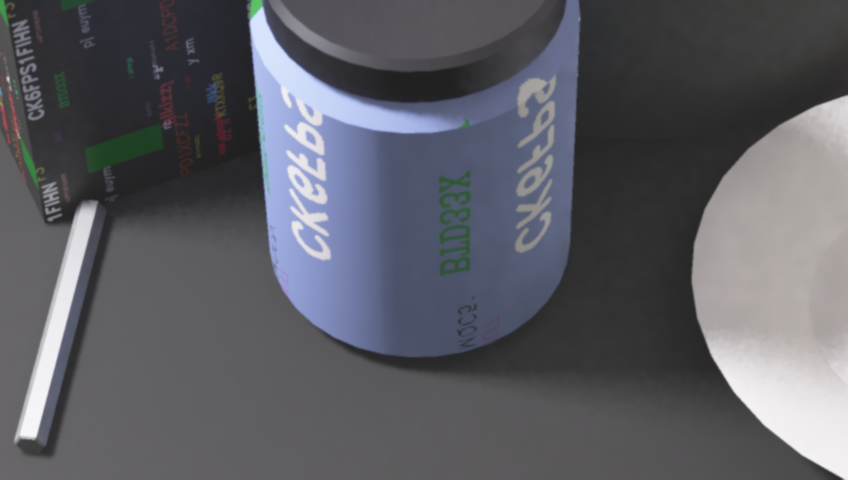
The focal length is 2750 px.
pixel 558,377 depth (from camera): 73 centimeters
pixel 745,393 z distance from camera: 70 centimeters
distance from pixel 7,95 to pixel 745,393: 22 centimeters
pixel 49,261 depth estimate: 76 centimeters
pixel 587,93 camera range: 77 centimeters
